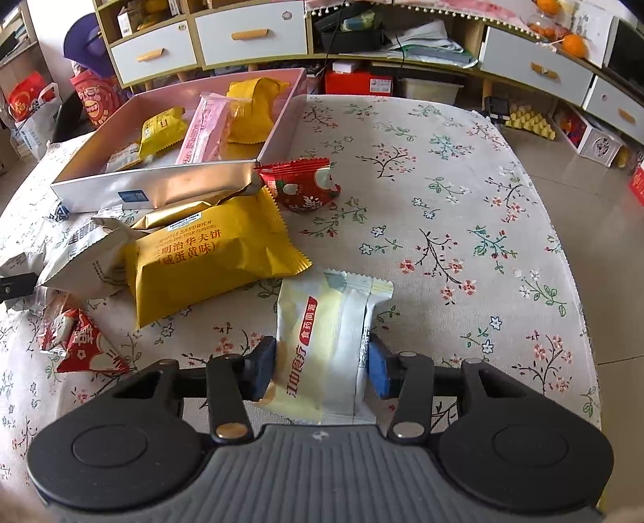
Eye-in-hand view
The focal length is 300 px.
How far from the camera would you say point (199, 40) is? 717 millimeters.
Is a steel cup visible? Nope.
Can you see the red candy bag? Yep.
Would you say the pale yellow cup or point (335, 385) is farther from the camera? No pale yellow cup in view.
